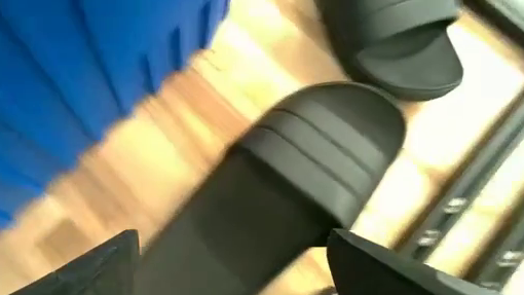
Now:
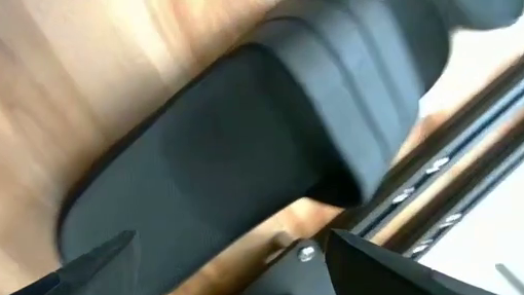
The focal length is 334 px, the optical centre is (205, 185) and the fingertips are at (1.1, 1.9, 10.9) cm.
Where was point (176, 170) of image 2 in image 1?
[206, 238]
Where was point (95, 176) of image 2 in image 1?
[153, 252]
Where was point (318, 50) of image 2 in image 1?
[278, 139]
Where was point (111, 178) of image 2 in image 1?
[163, 251]
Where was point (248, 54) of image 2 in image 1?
[240, 154]
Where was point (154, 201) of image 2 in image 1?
[194, 263]
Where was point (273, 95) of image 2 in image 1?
[258, 174]
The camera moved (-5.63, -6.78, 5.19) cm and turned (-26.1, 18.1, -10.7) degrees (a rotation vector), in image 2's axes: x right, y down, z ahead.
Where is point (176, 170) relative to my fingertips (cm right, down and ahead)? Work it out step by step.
In image 1: (206, 238)
Lens distortion: small
Corrected for the turn = (206, 238) rotated by (26.1, -18.1, 10.7) degrees = (98, 69)
Disparity in y = 69 - 170 = -101 px
Pixels from centre = 69 - 185 = -116 px
Depth = (focal length * move down - pixels from centre * move ahead) / disparity = (334 * (-6.78) - (-116) * 5.19) / (-101) = (-2264.52 - (-602.04)) / (-101) = -1662.48 / (-101) = 16.5 cm
Right of the camera = (x - centre x) * depth / focal length = (176 - 205) * 16.5 / 334 = -1.4 cm
Down from the camera = (y - centre y) * depth / focal length = (170 - 185) * 16.5 / 334 = -0.7 cm
Offset = (right, down, depth) - fingertips = (-1.4, -0.7, 16.5) - (1.1, 1.9, 10.9) = (-2.5, -2.6, 5.6) cm
Between the fingers? no
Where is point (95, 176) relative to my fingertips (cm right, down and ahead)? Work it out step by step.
In image 1: (153, 252)
Lens distortion: small
Corrected for the turn = (153, 252) rotated by (26.1, -18.1, 10.7) degrees = (33, 72)
Disparity in y = 72 - 176 = -104 px
Pixels from centre = 72 - 185 = -113 px
Depth = (focal length * move down - pixels from centre * move ahead) / disparity = (334 * (-6.78) - (-113) * 5.19) / (-104) = (-2264.52 - (-586.47)) / (-104) = -1678.05 / (-104) = 16.1 cm
Right of the camera = (x - centre x) * depth / focal length = (95 - 205) * 16.1 / 334 = -5.3 cm
Down from the camera = (y - centre y) * depth / focal length = (176 - 185) * 16.1 / 334 = -0.4 cm
Offset = (right, down, depth) - fingertips = (-5.3, -0.4, 16.1) - (1.1, 1.9, 10.9) = (-6.4, -2.3, 5.2) cm
Between the fingers? no
